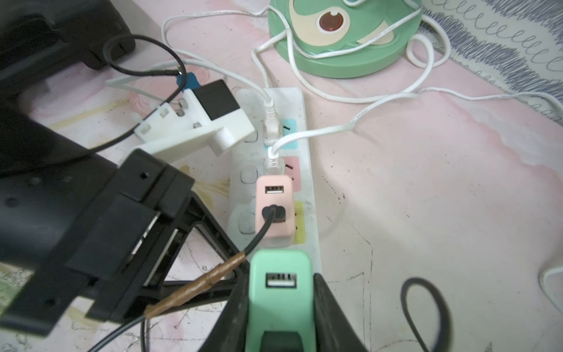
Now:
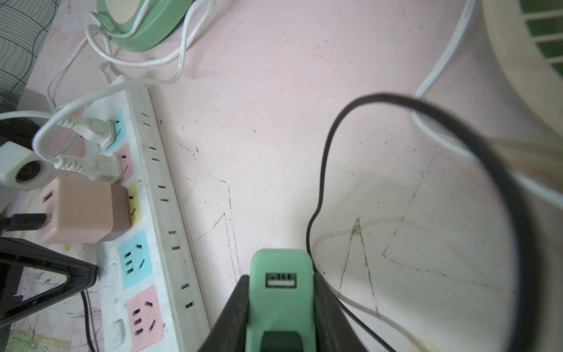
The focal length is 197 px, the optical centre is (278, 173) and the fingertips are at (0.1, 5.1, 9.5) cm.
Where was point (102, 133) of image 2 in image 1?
[280, 133]
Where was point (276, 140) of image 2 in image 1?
[426, 235]
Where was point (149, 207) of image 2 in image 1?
[317, 237]
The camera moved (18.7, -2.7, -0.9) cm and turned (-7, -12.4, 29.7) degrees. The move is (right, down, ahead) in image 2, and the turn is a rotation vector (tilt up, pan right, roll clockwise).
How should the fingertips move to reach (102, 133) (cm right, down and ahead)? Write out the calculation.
Match in image 1: (280, 133)
Lens distortion: small
With the camera's turn undone = (280, 133) rotated by (7, 12.4, -29.7) degrees = (295, 101)
Disparity in x = 295 - 102 = 193 px
Pixels from centre = 295 - 278 = 17 px
Depth = (focal length * move right - pixels from centre * move ahead) / disparity = (197 * 18.7 - 17 * (-0.9)) / 193 = (3683.9 - (-15.3)) / 193 = 3699.2 / 193 = 19.2 cm
Right of the camera ~ -17.2 cm
Down from the camera ~ -3.6 cm
Offset = (right, down, depth) - fingertips = (-17.2, -3.6, 19.2) - (0.1, 5.1, 9.5) = (-17.3, -8.7, 9.7) cm
Is that point where the fingertips would close? no
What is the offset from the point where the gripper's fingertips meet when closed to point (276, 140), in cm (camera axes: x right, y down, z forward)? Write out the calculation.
Match in image 1: (426, 235)
Lens distortion: small
With the camera's turn undone = (426, 235) rotated by (7, 12.4, -29.7) degrees = (513, 111)
Disparity in x = 513 - 276 = 237 px
Pixels from centre = 513 - 278 = 235 px
Depth = (focal length * move right - pixels from centre * move ahead) / disparity = (197 * 18.7 - 235 * (-0.9)) / 237 = (3683.9 - (-211.5)) / 237 = 3895.4 / 237 = 16.4 cm
Right of the camera ~ -0.1 cm
Down from the camera ~ -2.6 cm
Offset = (right, down, depth) - fingertips = (-0.1, -2.6, 16.4) - (0.1, 5.1, 9.5) = (-0.2, -7.7, 6.9) cm
Is that point where the fingertips would close? no
